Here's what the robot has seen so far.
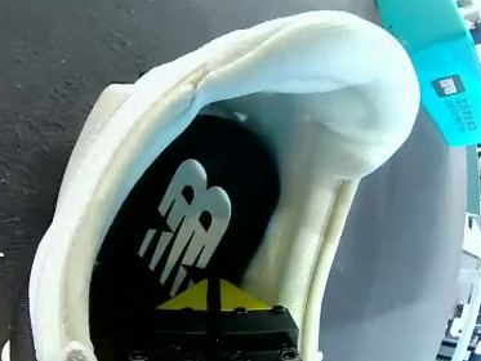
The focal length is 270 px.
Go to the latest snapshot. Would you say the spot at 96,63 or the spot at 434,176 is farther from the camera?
the spot at 434,176
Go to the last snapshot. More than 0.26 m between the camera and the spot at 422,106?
yes
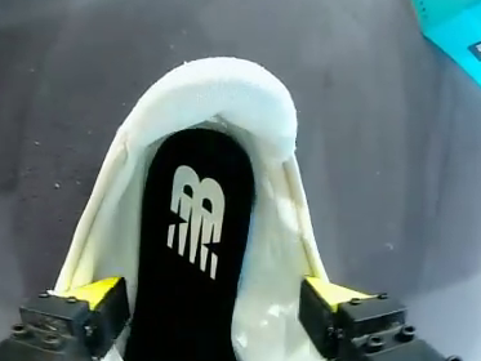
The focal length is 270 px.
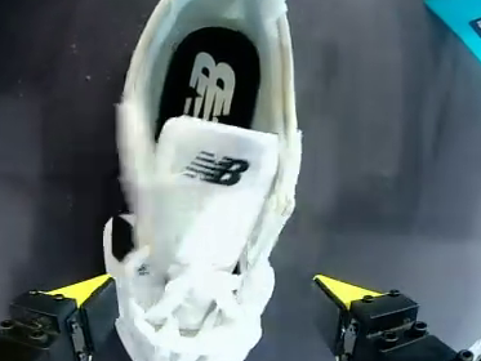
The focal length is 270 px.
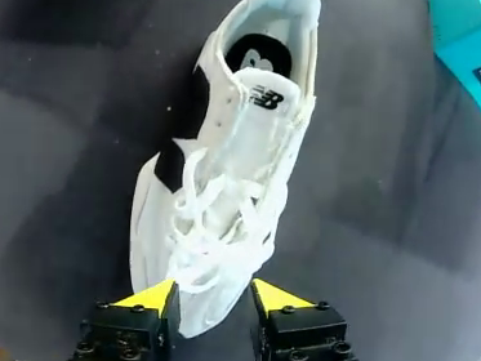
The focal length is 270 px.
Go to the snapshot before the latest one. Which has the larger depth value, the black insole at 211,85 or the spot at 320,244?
the spot at 320,244
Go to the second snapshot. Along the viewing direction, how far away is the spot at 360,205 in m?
0.226 m
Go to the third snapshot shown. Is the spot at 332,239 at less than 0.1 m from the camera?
no
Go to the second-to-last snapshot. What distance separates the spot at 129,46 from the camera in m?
0.183 m
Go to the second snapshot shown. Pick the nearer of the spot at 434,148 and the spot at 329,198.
the spot at 329,198
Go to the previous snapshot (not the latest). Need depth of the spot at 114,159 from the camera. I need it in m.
0.187 m
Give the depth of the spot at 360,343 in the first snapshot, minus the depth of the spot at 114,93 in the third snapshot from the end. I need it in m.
0.092 m
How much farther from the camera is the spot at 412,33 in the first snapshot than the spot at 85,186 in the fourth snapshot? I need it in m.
0.073 m
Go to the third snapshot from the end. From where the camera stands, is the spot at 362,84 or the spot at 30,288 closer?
the spot at 30,288
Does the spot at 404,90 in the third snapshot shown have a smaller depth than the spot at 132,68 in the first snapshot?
no
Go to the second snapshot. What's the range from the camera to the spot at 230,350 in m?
0.130 m
